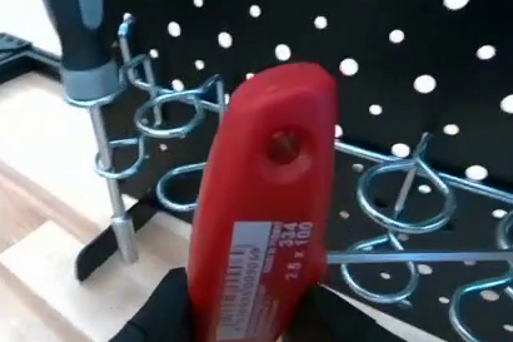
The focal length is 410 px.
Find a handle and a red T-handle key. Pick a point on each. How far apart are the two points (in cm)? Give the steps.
Handle: pixel (89, 69), depth ~ 15.2 cm
Red T-handle key: pixel (255, 258), depth ~ 7.9 cm
Offset across the image ~ 8.3 cm
Depth offset = 15.2 - 7.9 = 7.3 cm
Total distance = sqrt(offset across the image**2 + depth offset**2) = sqrt(8.3**2 + 7.3**2) = 11.1 cm
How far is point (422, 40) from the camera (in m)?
0.123
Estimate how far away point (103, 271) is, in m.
0.256
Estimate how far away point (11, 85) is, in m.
0.452
